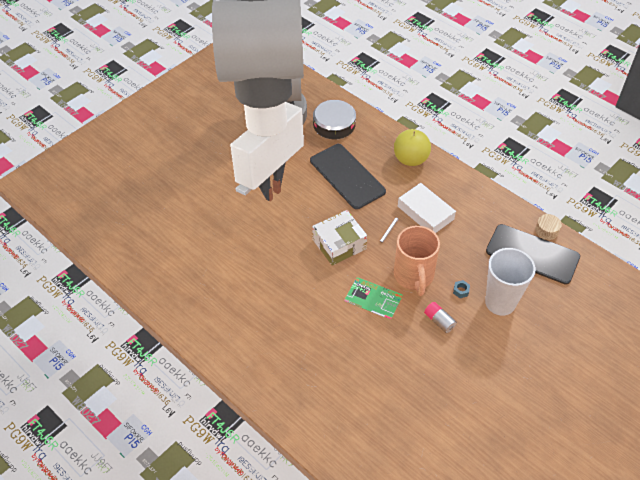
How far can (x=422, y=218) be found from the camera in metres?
1.405

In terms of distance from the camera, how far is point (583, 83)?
2905 mm

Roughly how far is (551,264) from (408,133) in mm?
357

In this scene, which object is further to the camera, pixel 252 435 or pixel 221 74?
pixel 252 435

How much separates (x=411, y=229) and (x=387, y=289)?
0.112 meters

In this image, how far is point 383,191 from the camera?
57.67 inches

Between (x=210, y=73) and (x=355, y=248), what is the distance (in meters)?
0.566

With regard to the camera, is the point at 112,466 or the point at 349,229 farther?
the point at 112,466

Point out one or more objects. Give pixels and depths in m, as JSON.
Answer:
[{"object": "cup", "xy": [508, 271], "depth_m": 1.297}, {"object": "mug", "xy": [416, 268], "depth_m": 1.291}]

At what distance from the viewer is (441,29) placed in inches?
122.20

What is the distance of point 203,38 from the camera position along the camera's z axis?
10.125 ft

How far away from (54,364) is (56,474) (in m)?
0.326

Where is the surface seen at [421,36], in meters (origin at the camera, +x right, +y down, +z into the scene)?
(0.397, -0.796, 3.079)

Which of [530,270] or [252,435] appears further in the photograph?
[252,435]

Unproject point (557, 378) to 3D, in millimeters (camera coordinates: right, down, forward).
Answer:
(373, 218, 1237)

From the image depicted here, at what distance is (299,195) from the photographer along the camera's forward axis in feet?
4.829

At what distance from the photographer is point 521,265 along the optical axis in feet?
4.174

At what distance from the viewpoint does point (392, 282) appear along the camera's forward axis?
1.351 meters
